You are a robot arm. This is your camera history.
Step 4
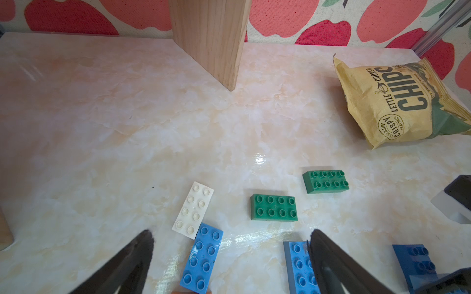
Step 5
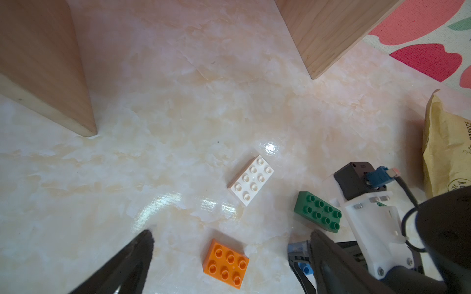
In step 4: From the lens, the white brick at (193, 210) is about 22.1 cm away.
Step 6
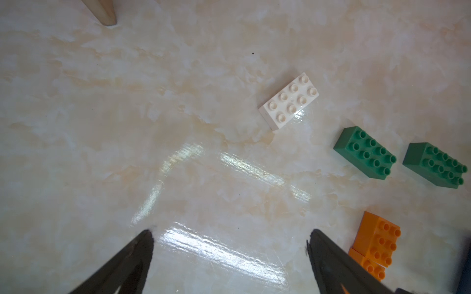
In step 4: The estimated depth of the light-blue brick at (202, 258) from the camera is 19.8 cm.
